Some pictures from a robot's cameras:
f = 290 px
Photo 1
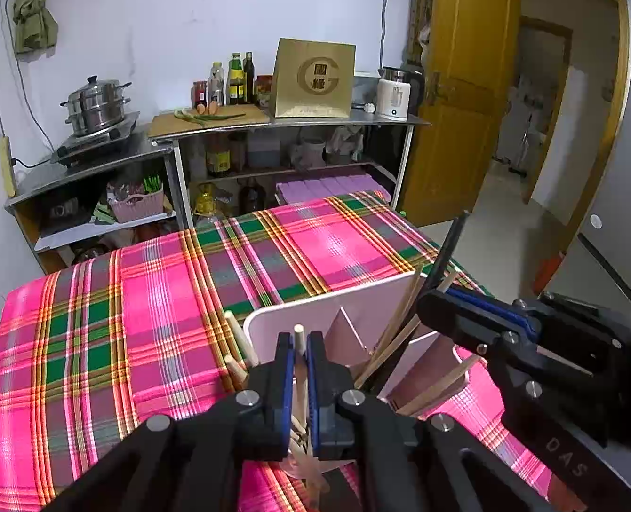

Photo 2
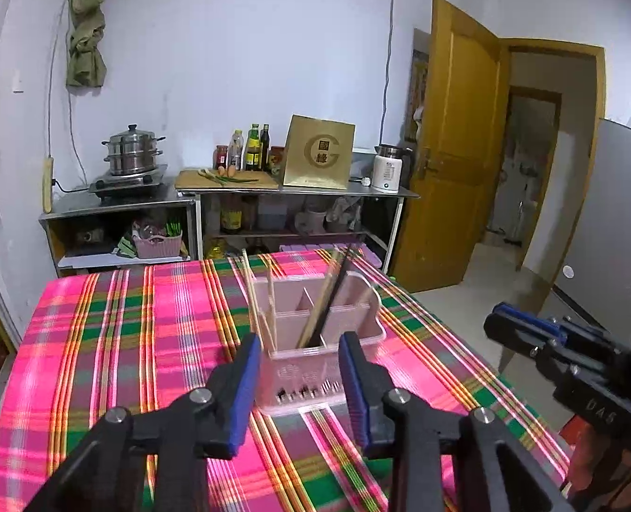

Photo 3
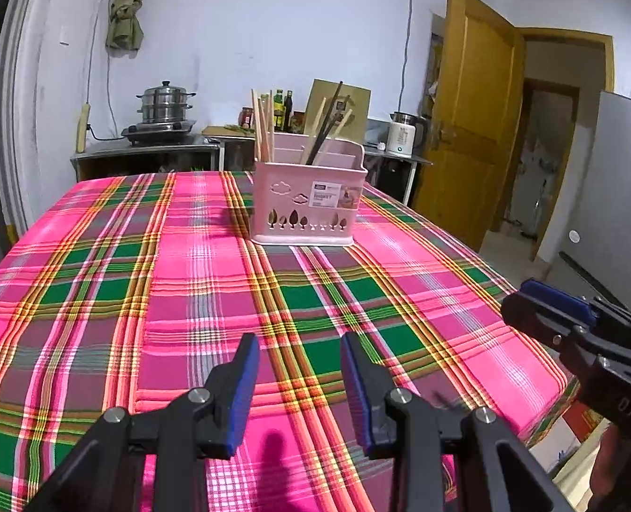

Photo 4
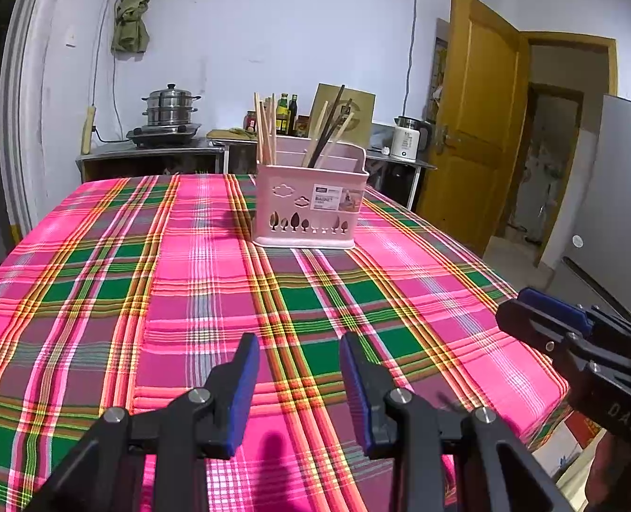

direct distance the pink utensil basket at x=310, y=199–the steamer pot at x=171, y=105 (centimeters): 120.8
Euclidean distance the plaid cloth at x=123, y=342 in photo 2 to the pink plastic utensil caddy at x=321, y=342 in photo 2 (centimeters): 30.9
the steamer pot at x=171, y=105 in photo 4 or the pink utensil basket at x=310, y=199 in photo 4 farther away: steamer pot
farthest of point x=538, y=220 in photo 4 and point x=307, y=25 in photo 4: point x=538, y=220 in photo 4
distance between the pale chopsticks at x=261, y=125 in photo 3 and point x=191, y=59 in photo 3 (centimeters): 149.3
